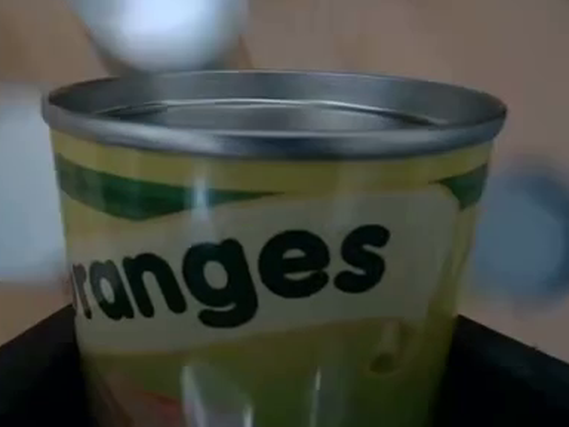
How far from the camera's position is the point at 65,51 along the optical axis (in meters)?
0.264

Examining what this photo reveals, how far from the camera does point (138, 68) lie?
179 millimetres

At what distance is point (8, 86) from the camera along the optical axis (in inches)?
10.09

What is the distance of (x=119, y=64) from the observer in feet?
0.601

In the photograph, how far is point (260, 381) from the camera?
0.062 m

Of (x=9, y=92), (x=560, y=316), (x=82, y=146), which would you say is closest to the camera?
(x=82, y=146)

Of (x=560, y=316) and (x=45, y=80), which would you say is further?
(x=560, y=316)

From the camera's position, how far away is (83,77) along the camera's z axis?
264 mm

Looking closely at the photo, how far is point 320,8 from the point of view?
0.955 feet

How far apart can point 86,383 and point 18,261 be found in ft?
0.339

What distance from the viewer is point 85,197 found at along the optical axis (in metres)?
0.061

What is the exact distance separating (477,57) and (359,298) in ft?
0.926

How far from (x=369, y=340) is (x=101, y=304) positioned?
3.7cm

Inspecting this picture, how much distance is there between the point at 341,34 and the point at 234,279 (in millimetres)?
261

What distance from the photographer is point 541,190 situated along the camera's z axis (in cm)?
24.3

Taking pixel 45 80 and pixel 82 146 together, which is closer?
pixel 82 146

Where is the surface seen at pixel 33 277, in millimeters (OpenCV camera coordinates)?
(-89, 23, 160)

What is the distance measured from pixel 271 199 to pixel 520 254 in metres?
0.214

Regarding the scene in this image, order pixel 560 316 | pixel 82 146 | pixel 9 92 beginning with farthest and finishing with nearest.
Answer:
pixel 560 316, pixel 9 92, pixel 82 146

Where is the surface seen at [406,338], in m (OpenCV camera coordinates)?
(0.016, 0.017, 0.068)

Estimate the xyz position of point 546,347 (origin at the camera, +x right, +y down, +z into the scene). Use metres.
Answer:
(0.148, 0.077, 0.292)

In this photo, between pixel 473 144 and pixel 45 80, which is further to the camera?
pixel 45 80

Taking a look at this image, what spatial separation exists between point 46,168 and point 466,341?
146 millimetres
